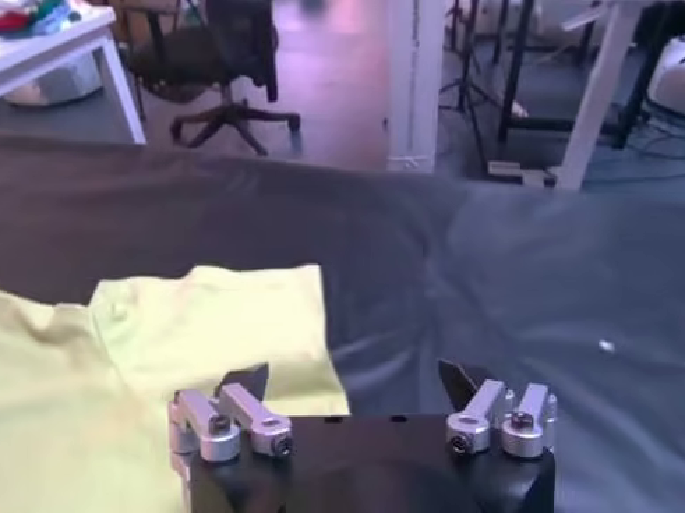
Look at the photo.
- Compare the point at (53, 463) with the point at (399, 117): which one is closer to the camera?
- The point at (53, 463)
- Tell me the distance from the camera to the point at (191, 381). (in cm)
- 27.3 cm
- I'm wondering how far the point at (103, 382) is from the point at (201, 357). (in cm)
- 6.0 cm
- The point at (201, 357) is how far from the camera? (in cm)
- 28.6 cm
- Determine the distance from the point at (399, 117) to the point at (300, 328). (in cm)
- 86.1 cm
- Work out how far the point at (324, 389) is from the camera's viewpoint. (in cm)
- 26.8 cm
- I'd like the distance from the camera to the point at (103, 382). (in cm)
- 27.6 cm
